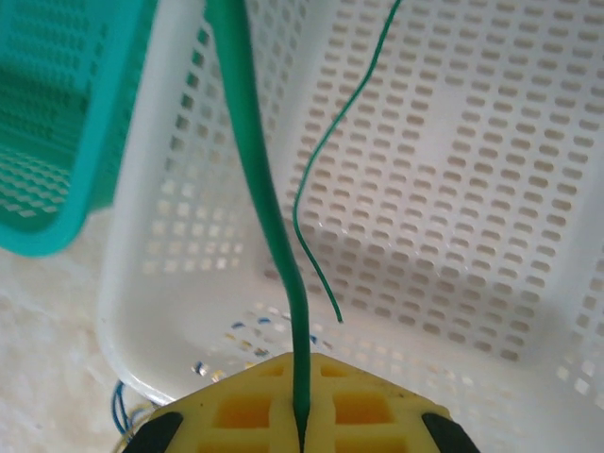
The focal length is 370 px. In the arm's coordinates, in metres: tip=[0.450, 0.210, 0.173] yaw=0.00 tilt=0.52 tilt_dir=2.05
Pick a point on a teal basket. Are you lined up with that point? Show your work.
Teal basket: pixel (72, 54)
Going straight down, the gripper lands at: (363, 285)
Gap right in the picture ≈ -0.231 m
Gap up in the picture ≈ 0.179 m
Picture right, in the arm's axes = (cos(yaw), sin(yaw)) = (cos(0.00), sin(0.00)) = (1.000, 0.000)
Picture up, in the arm's axes = (-sin(yaw), cos(yaw)) = (0.000, 1.000)
Move = gap right × picture right + gap up × picture up = -0.231 × (1.000, 0.000) + 0.179 × (0.000, 1.000) = (-0.231, 0.179) m
New position = tip + move = (0.450, 0.210) + (-0.231, 0.179) = (0.219, 0.389) m
Length of the move = √((-0.231)² + 0.179²) = 0.292 m
Lined up (within 0.02 m)? 0.292 ≥ 0.02, so no
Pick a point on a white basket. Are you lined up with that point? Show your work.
White basket: pixel (451, 212)
Going straight down, the gripper lands at: (363, 285)
Gap right in the picture ≈ 0.054 m
Gap up in the picture ≈ 0.047 m
Picture right, in the arm's axes = (cos(yaw), sin(yaw)) = (cos(0.00), sin(0.00)) = (1.000, 0.000)
Picture up, in the arm's axes = (-sin(yaw), cos(yaw)) = (0.000, 1.000)
Move = gap right × picture right + gap up × picture up = 0.054 × (1.000, 0.000) + 0.047 × (0.000, 1.000) = (0.054, 0.047) m
New position = tip + move = (0.450, 0.210) + (0.054, 0.047) = (0.504, 0.257) m
Length of the move = √(0.054² + 0.047²) = 0.072 m
Lined up (within 0.02 m)? 0.072 ≥ 0.02, so no
